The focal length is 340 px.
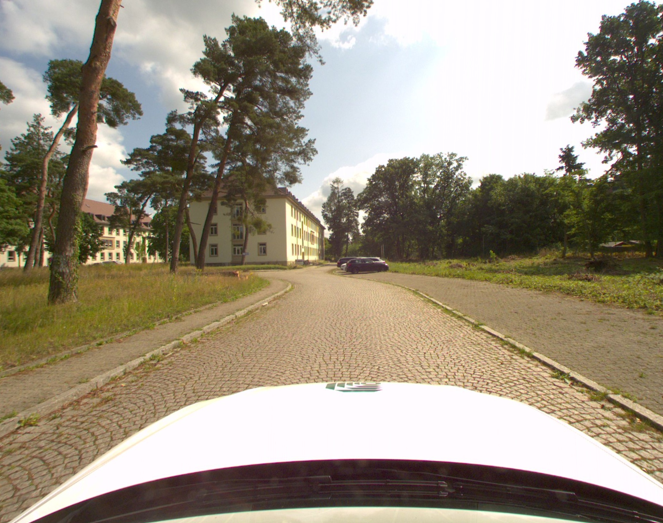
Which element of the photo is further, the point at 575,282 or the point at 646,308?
the point at 575,282

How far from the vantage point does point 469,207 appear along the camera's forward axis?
7499 cm

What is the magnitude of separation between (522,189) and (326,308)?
211 ft

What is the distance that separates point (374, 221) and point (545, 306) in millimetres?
68161

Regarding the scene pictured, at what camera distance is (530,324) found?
23.4 feet

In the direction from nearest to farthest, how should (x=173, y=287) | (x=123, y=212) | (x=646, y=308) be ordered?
(x=646, y=308)
(x=173, y=287)
(x=123, y=212)

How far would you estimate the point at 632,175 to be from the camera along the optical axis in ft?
118

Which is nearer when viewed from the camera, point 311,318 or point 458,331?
point 458,331

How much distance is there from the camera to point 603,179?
144ft

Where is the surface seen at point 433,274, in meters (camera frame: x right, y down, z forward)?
(7.74, 0.92, 25.10)

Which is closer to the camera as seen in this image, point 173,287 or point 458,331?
point 458,331

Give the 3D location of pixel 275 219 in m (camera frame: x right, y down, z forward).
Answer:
(-9.44, -7.04, 57.66)

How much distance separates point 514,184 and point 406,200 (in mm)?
23844

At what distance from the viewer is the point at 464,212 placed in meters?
74.8

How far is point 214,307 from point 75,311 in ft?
11.5

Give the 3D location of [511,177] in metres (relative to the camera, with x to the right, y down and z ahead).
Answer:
(34.03, -15.59, 61.71)

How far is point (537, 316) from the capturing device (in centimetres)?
804

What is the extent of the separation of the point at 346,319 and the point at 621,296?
328 inches

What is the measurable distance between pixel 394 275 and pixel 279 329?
21.4 meters

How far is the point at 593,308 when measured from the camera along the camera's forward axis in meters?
8.60

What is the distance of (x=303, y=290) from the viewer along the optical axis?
16.8 m

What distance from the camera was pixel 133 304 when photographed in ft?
29.2

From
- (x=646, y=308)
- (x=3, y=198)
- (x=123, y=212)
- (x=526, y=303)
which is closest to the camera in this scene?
(x=646, y=308)
